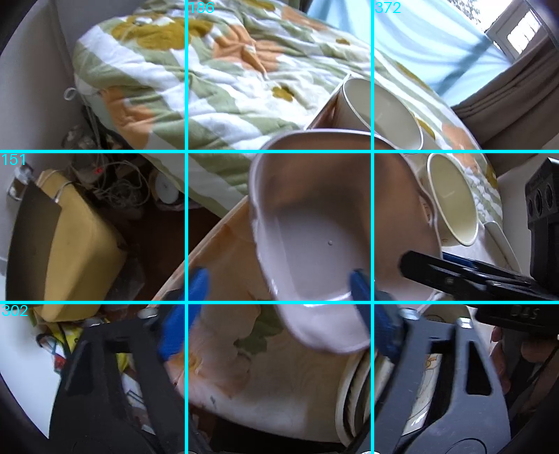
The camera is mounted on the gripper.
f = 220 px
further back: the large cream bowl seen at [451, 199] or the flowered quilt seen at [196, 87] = flowered quilt
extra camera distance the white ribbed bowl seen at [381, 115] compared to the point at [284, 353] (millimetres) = 92
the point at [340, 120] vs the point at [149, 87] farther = point at [149, 87]
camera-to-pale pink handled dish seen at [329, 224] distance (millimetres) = 195
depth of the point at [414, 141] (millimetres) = 213
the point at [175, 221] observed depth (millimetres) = 840
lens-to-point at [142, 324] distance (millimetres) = 64
